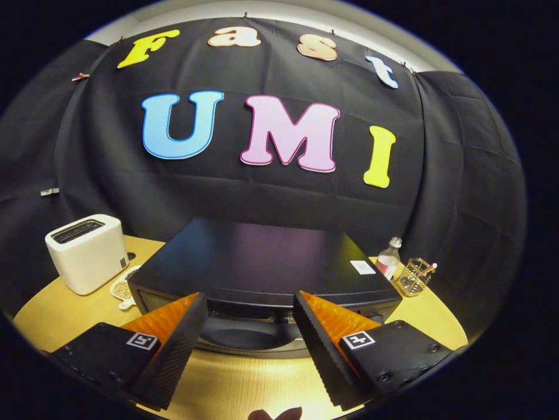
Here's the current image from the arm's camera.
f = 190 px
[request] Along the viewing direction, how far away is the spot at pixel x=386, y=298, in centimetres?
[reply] Around 17.4 cm.
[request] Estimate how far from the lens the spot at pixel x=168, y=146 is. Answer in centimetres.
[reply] 57.7 cm or so.
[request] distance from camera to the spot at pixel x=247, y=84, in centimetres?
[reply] It's roughly 56.5 cm from the lens.
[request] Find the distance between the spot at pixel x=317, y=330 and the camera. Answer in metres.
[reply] Depth: 0.084 m.
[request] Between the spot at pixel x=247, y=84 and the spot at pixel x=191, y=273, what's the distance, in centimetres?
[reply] It's about 73.2 cm.
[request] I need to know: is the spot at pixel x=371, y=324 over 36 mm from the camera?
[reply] yes
